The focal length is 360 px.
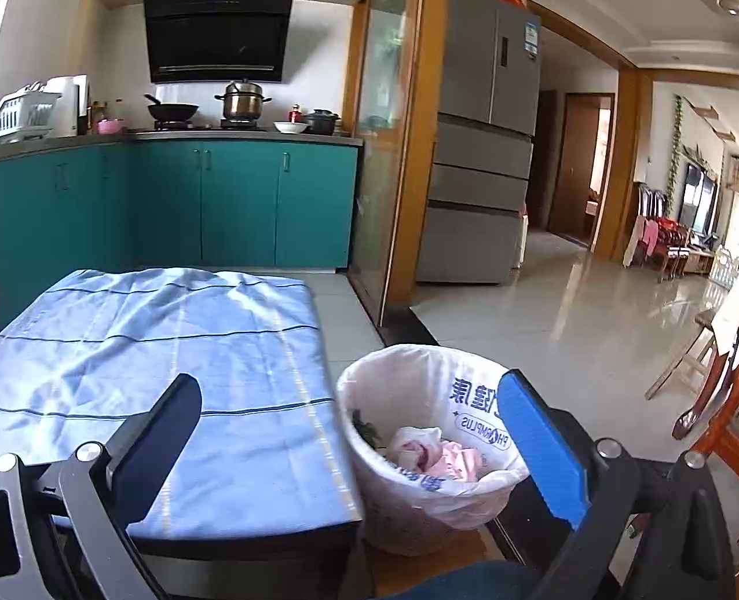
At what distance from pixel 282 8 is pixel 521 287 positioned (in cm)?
233.6

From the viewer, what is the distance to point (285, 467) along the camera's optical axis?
0.973 ft

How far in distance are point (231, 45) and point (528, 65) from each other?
179.2 centimetres

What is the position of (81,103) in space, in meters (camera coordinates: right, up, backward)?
(-1.119, 0.743, -0.885)

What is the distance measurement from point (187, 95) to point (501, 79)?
1935 millimetres

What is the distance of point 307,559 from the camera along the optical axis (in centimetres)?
26.5

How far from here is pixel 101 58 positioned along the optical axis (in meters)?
1.460

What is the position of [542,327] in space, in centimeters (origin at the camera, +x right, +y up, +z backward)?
(95.2, -16.3, -179.4)

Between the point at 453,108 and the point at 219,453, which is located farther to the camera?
the point at 453,108

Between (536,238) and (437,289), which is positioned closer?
(437,289)

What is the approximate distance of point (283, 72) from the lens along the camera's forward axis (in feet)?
6.316

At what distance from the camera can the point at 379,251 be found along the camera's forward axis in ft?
5.242

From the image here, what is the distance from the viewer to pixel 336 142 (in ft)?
5.767

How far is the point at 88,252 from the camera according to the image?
1.144 meters

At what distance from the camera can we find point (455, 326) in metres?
1.690

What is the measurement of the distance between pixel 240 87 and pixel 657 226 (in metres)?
4.053

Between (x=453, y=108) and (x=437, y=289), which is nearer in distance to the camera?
(x=453, y=108)

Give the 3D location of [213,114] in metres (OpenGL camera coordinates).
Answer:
(-0.982, 1.163, -1.885)

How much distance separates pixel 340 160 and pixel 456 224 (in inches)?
29.12

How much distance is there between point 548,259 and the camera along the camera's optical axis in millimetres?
3102

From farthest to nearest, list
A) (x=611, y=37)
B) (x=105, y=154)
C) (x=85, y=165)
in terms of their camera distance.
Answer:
(x=611, y=37) → (x=105, y=154) → (x=85, y=165)

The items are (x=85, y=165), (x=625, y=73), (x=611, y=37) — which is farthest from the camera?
(x=625, y=73)

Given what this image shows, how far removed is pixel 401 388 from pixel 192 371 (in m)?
0.312
